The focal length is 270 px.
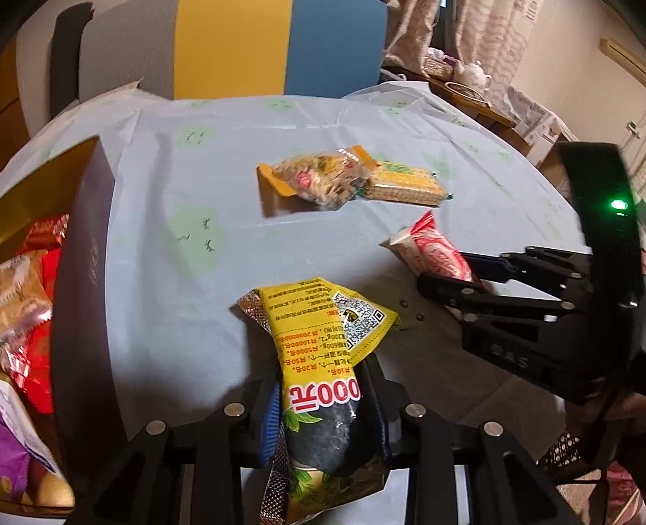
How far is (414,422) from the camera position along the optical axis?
0.212 ft

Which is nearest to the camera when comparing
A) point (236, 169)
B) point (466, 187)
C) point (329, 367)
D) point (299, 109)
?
point (329, 367)

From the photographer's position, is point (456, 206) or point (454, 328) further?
point (456, 206)

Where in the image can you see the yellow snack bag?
(326, 376)

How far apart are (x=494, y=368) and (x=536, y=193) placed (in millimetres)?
461

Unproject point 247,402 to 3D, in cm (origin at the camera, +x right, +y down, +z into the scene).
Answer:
(-2.5, 4.5, 7.5)

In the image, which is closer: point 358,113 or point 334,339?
point 334,339

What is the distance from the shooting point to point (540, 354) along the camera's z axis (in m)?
0.077

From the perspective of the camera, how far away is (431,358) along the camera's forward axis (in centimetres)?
14.4

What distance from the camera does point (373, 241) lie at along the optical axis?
196 mm

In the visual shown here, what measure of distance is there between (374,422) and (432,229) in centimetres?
15.7

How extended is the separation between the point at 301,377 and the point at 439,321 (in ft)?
0.367

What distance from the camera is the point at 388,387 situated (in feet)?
0.276

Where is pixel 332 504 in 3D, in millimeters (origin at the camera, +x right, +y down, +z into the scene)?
(3, 85, 64)

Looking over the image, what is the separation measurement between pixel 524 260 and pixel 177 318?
0.224 meters

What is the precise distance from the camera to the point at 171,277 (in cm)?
14.5

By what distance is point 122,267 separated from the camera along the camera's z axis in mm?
142

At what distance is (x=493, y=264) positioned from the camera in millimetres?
162
